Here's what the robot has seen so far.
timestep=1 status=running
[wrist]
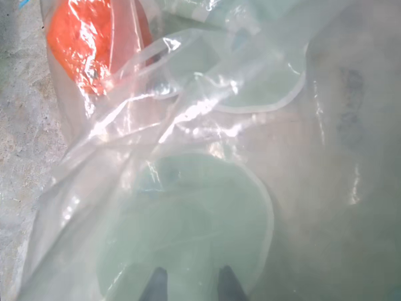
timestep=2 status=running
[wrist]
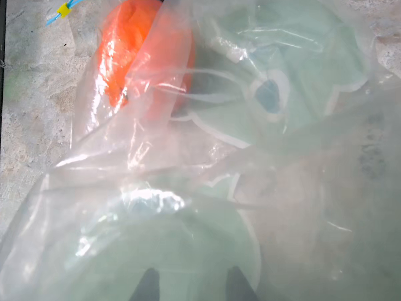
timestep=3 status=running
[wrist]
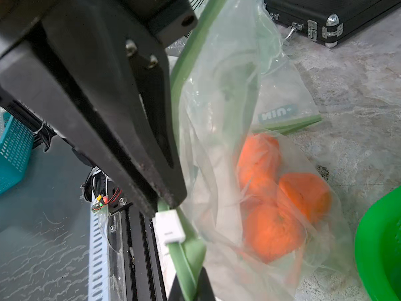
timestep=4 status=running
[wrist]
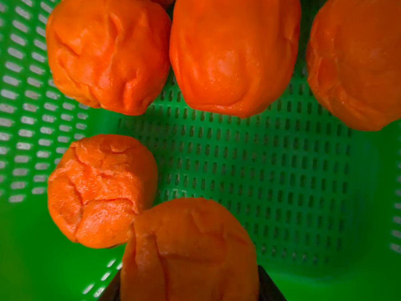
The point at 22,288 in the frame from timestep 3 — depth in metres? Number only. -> 0.406
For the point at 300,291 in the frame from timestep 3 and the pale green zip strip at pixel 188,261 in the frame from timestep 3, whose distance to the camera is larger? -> point at 300,291 in the frame from timestep 3
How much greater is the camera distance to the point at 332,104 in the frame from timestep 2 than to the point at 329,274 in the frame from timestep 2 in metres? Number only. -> 0.041
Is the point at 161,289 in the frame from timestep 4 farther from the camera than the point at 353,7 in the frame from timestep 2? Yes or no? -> No
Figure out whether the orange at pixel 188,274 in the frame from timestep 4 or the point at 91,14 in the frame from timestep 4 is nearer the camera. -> orange at pixel 188,274 in the frame from timestep 4
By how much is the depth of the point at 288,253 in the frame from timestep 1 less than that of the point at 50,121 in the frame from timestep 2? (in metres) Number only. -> 0.077
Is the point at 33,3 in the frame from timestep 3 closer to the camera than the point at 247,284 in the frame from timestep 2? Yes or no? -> Yes
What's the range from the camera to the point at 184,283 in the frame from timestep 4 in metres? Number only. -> 0.067
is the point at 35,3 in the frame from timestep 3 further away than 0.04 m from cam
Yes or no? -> Yes
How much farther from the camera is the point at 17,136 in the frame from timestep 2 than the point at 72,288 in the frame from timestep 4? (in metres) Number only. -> 0.078
